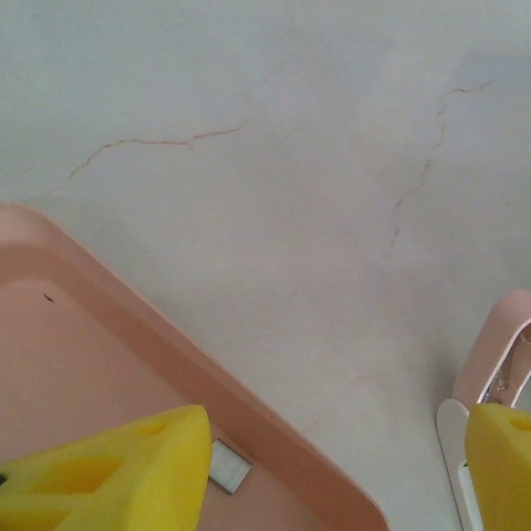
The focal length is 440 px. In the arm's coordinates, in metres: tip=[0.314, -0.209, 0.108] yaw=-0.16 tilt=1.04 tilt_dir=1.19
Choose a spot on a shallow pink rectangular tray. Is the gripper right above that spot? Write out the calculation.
Shallow pink rectangular tray: at (77, 375)
Where the gripper would land: (265, 469)
Gap right in the image: about -0.071 m
Gap up in the image: about 0.030 m
Image right, in the arm's axes = (cos(yaw), sin(yaw)) = (cos(-0.16), sin(-0.16)) = (0.987, -0.159)
Image up, in the arm's axes = (-sin(yaw), cos(yaw)) = (0.159, 0.987)
Move = gap right * image right + gap up * image up = -0.071 * (0.987, -0.159) + 0.030 * (0.159, 0.987) = (-0.065, 0.041) m
Target = tip + move = (0.314, -0.209) + (-0.065, 0.041) = (0.249, -0.168) m
Distance to move = sqrt((-0.065)^2 + 0.041^2) = 0.077 m
Lined up (within 0.02 m)? 0.077 >= 0.02, so no
